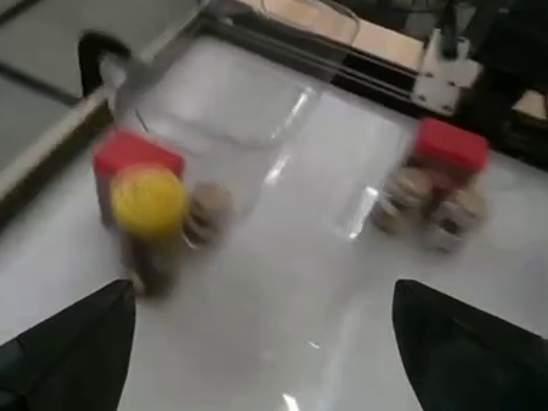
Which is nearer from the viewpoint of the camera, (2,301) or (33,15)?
(2,301)

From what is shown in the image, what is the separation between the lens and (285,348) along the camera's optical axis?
37.3cm

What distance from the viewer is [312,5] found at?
0.69 meters

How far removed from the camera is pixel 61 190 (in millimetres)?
419

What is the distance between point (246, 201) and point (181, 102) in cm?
15.5

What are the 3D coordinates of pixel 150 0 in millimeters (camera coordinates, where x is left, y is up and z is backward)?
(598, 986, -2218)

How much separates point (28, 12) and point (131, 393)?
2182 millimetres

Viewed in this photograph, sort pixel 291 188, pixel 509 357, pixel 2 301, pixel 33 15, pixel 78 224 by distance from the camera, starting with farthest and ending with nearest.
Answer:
pixel 33 15 > pixel 291 188 > pixel 78 224 > pixel 2 301 > pixel 509 357

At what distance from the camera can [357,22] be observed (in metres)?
0.70

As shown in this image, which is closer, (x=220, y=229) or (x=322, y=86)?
(x=220, y=229)

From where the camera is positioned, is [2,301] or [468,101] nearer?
[2,301]

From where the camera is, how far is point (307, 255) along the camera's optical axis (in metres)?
0.43

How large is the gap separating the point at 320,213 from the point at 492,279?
0.17 metres

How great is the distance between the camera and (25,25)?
1.94m

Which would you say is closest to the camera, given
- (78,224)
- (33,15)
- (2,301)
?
(2,301)

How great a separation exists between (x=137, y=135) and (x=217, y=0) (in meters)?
0.35

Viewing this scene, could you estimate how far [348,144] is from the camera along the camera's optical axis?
1.776ft

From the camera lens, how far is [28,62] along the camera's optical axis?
1.79m

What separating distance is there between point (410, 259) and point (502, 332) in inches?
15.24

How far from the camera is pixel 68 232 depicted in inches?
15.51

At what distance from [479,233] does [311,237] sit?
179mm

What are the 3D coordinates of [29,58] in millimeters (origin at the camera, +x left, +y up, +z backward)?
(988, 598, -1803)

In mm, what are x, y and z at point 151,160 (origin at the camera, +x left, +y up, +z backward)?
(95, 35, -354)
